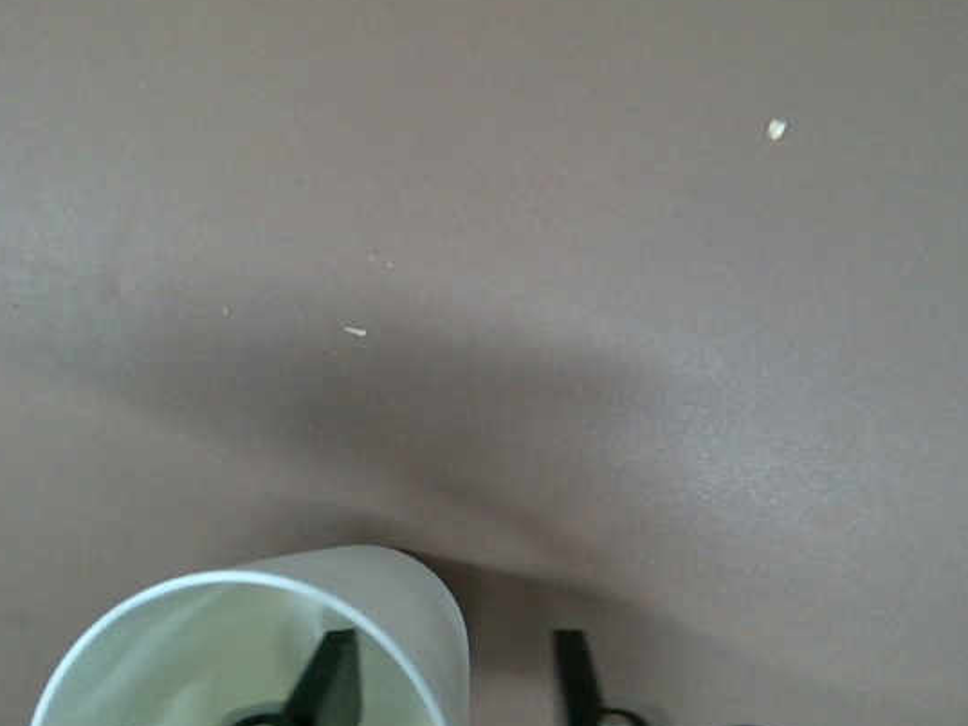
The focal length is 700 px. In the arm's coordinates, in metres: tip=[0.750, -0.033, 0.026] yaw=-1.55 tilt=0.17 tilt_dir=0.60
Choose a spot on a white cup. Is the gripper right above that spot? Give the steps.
White cup: pixel (244, 694)
Going straight down, the gripper lands at: (454, 662)
Offset right in the image ≈ -0.055 m
Offset up in the image ≈ -0.012 m
Image right, in the arm's axes = (cos(yaw), sin(yaw)) = (cos(-1.55), sin(-1.55)) = (0.021, -1.000)
Image up, in the arm's axes = (-sin(yaw), cos(yaw)) = (1.000, 0.021)
Move = offset right × image right + offset up × image up = -0.055 × (0.021, -1.000) + (-0.012) × (1.000, 0.021) = (-0.013, 0.055) m
New position = tip + move = (0.750, -0.033) + (-0.013, 0.055) = (0.737, 0.022) m
Length of the move = √((-0.013)² + 0.055²) = 0.057 m
Lined up (within 0.02 m)? 0.057 ≥ 0.02, so no
